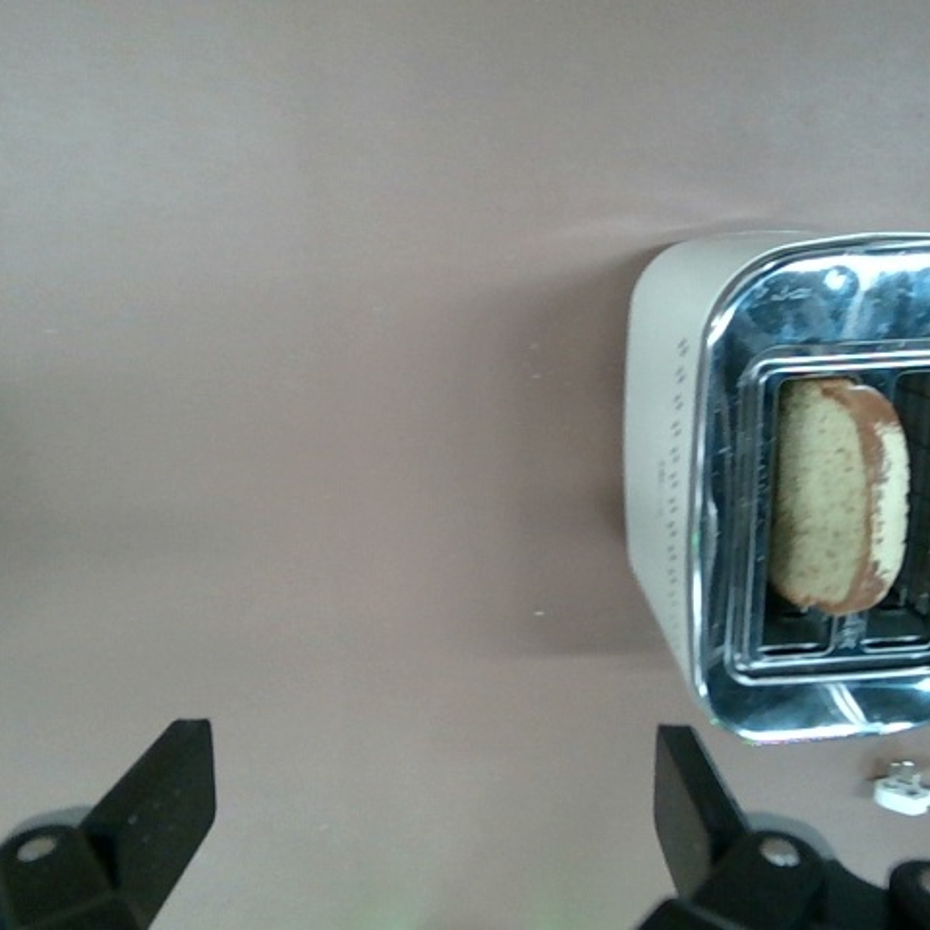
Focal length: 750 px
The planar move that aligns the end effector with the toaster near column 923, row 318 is 20 cm to the right and 11 cm up.
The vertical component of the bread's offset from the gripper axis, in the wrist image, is 5 cm up.
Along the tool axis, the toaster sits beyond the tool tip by 17 cm.
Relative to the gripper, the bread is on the right.
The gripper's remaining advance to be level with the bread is 16 cm.
